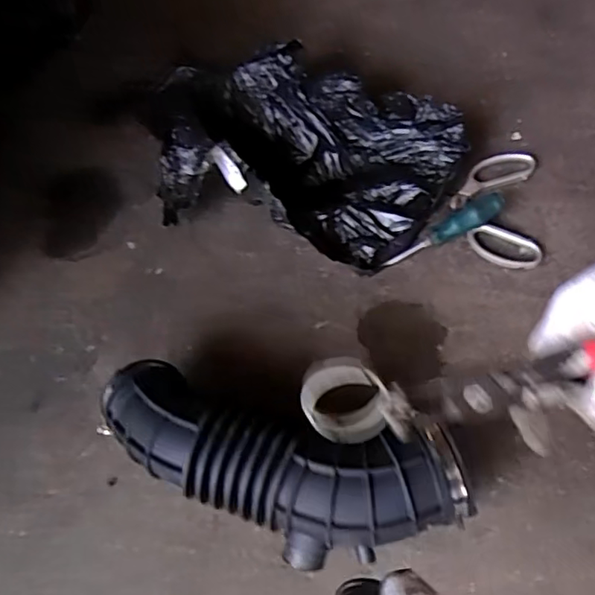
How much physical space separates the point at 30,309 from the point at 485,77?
67.8cm

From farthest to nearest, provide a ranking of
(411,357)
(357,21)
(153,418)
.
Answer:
(357,21) > (411,357) > (153,418)

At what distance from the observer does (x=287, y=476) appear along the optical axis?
0.480 meters

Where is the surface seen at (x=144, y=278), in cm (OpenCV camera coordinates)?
(-17.7, -2.5, 73.3)

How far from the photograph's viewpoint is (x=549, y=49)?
2.729ft

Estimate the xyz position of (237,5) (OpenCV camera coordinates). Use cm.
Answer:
(-9.6, -49.2, 97.5)

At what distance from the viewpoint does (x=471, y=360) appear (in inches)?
23.53

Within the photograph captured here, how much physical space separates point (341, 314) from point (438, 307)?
10.8cm

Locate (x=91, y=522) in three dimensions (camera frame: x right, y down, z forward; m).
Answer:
(-0.186, 0.209, 0.596)

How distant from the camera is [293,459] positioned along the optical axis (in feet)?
1.584

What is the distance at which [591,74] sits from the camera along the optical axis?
78.8 cm

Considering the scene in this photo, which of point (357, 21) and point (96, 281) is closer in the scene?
point (96, 281)

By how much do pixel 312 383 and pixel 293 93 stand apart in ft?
1.734

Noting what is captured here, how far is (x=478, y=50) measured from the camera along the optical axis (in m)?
0.849

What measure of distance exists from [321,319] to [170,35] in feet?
1.983

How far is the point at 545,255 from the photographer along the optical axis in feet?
2.106

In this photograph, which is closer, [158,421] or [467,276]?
[158,421]

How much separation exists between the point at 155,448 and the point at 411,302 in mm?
298

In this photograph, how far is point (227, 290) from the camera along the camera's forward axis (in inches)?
27.53

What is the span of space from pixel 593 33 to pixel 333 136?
47.9 centimetres

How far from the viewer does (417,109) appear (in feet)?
2.309

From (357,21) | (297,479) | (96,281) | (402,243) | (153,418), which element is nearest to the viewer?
(297,479)

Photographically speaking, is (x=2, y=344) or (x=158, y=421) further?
(x=2, y=344)
